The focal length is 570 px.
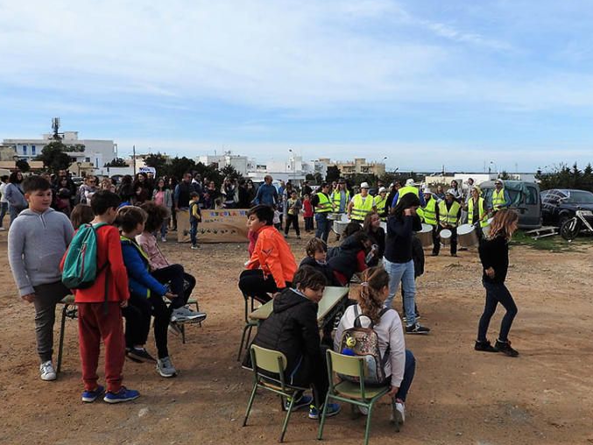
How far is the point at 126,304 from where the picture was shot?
16.6 feet

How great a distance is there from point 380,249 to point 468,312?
149 centimetres

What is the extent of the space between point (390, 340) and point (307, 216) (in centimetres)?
1267

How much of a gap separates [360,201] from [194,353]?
7048 mm

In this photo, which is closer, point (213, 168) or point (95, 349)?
point (95, 349)

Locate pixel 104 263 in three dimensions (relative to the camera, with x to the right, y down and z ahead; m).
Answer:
(-1.46, 0.31, 4.44)

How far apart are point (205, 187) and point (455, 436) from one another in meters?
15.2

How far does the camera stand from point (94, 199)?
463 cm

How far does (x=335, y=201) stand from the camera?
13.8 m

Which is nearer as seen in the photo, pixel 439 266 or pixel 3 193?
pixel 439 266

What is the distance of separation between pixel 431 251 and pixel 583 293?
4.73m

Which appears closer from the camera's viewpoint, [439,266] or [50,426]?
[50,426]

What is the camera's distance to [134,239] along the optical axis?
513 centimetres

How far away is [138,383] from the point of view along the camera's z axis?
5.19 meters

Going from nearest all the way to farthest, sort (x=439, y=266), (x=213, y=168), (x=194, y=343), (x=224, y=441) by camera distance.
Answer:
(x=224, y=441) → (x=194, y=343) → (x=439, y=266) → (x=213, y=168)

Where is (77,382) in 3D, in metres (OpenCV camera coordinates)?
(-1.96, 1.44, 5.23)

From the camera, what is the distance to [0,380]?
5.30m

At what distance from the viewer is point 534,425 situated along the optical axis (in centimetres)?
425

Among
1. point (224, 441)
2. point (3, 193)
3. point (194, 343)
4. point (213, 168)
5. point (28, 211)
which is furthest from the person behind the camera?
point (213, 168)

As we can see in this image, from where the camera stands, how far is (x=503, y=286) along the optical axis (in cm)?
577

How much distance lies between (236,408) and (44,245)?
2120 mm

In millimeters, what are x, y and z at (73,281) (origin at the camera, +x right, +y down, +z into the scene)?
(-1665, 443, 4360)

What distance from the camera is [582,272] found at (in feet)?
34.5
